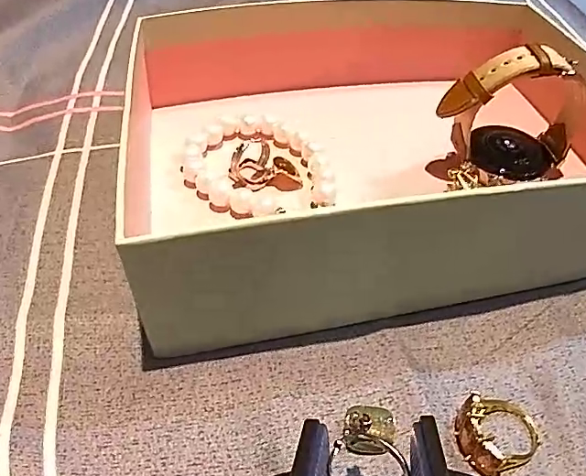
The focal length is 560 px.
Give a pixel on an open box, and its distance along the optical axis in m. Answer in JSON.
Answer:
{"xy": [402, 260], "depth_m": 0.155}

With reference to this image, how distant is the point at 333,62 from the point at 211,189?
0.324 feet

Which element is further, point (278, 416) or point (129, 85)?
point (129, 85)

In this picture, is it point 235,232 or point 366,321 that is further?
point 366,321

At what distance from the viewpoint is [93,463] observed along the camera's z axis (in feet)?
0.440

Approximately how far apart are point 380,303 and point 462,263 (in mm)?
27

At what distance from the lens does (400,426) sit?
143 millimetres

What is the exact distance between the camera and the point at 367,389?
152 mm

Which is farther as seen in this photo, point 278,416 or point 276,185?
point 276,185

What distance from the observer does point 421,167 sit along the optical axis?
23.3 centimetres

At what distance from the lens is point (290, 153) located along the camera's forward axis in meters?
0.239

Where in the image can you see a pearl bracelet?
[228, 168]

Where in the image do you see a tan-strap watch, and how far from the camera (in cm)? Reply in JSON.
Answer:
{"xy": [512, 132], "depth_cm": 23.6}

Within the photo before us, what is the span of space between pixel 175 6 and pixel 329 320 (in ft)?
0.873

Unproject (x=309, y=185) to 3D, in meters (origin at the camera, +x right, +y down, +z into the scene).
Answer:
(0.007, -0.021, 0.224)

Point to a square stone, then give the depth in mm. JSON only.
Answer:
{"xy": [367, 461], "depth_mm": 136}

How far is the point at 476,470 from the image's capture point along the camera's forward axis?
0.133 metres

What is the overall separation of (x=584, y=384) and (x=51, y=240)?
0.191 metres

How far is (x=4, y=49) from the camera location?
28.8 cm

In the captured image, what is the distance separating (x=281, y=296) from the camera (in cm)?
15.4

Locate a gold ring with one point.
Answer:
(495, 436)

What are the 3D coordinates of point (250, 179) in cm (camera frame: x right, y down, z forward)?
(-1.7, -2.3, 22.5)
